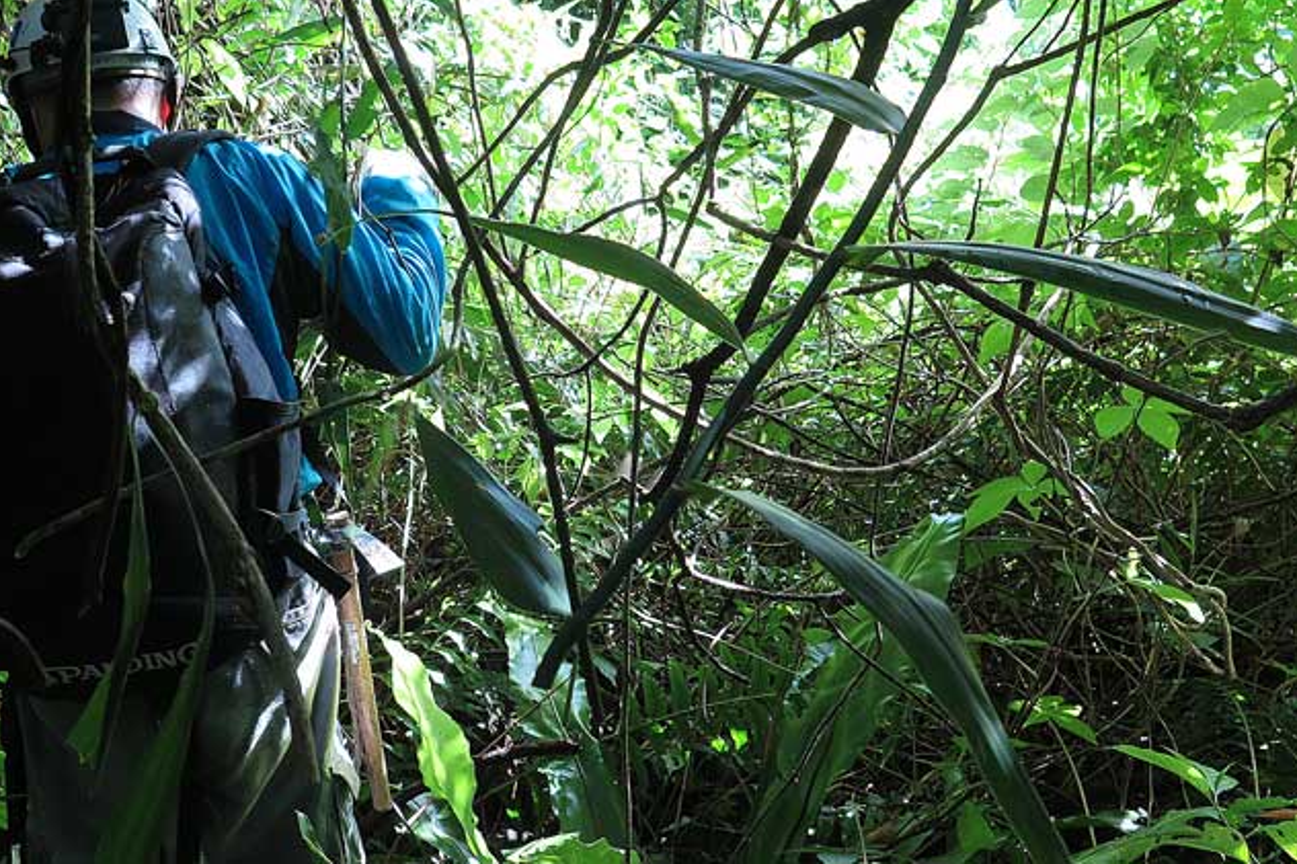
Q1. What is the depth value of the point at (276, 175)?
A1. 2.31 m

Q2. distance camera the blue jacket at pixel (243, 237)
A2. 2.29 m

Q3. The white helmet at pixel (109, 46) closer than 4 m to the lens? Yes or no?
A3. yes

Q4. Now find how far the black backpack at pixel (93, 434) is from the point at (286, 247).
A4. 0.38 m

Q5. What's the spatial distance between the blue jacket at pixel (243, 237) and the point at (74, 370)?
A5. 0.30 m

Q6. How far off is the black backpack at pixel (93, 434) from whoever took this picture?
A6. 2.07 m

Q7. I want to know how far the point at (401, 185) is from the camera.
A7. 2.34 m

